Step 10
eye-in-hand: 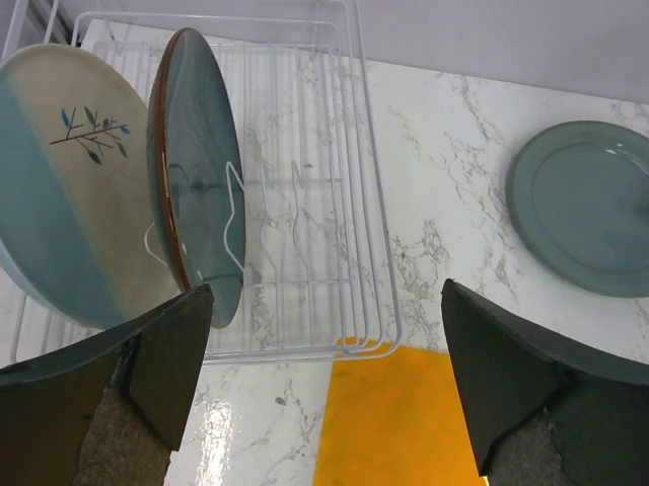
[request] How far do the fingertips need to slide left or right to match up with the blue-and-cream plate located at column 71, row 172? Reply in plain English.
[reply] It comes to 17.3cm left.
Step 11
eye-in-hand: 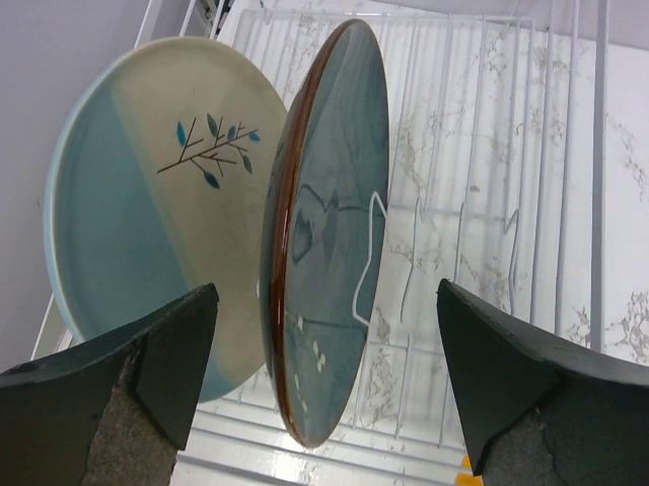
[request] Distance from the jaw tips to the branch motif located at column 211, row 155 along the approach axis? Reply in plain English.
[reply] Roughly 10.6cm.
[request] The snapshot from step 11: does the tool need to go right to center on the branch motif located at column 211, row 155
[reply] No.
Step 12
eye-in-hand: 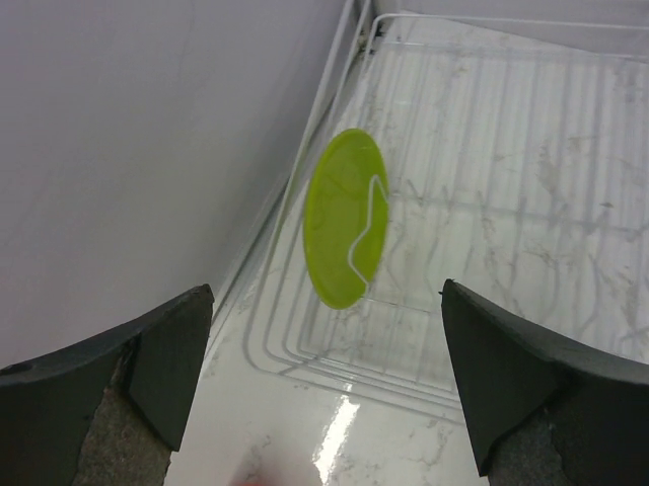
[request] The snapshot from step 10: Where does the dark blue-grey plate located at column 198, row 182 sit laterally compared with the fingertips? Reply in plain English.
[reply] 8.7cm left to line up with the dark blue-grey plate located at column 198, row 182.
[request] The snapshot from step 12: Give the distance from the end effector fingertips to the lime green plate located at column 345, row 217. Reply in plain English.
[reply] I'd put it at 17.3cm.
